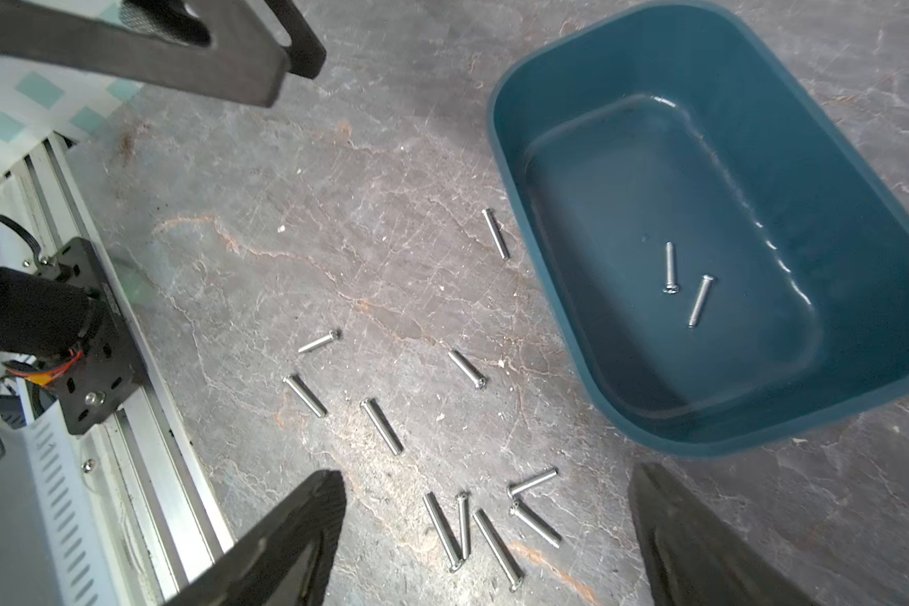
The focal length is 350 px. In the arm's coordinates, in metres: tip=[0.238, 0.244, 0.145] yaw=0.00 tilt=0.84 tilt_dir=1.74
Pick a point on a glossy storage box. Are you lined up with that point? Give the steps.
Glossy storage box: at (877, 213)
Where the gripper would land if lowered vertically: (528, 464)
Gap right in the picture ~ 0.179 m
Gap up in the picture ~ 0.111 m
Picture right, in the arm's axes = (cos(yaw), sin(yaw)) = (cos(0.00), sin(0.00)) = (1.000, 0.000)
Picture up, in the arm's axes = (-sin(yaw), cos(yaw)) = (0.000, 1.000)
Move = gap right * picture right + gap up * picture up = 0.179 * (1.000, 0.000) + 0.111 * (0.000, 1.000) = (0.179, 0.111) m
New position = tip + move = (0.238, 0.244) + (0.179, 0.111) = (0.417, 0.355) m
Distance to move = sqrt(0.179**2 + 0.111**2) = 0.211 m
Lined up (within 0.02 m)? 0.211 >= 0.02, so no
